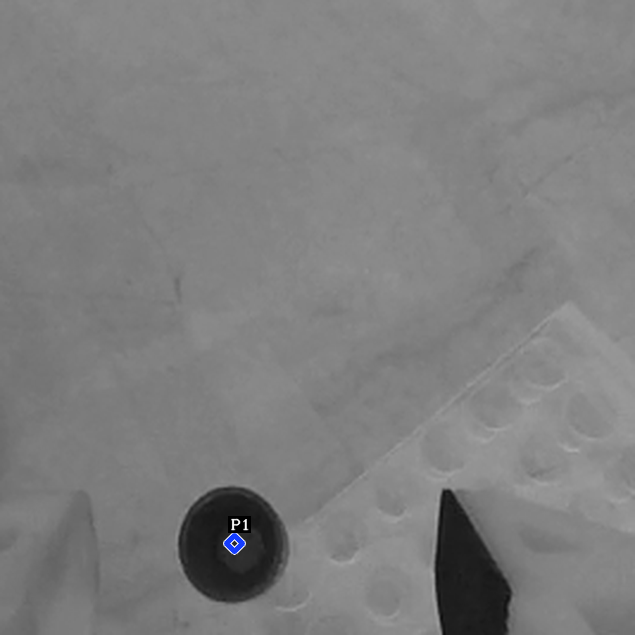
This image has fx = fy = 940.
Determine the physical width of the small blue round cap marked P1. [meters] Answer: 0.015 metres, roughly.
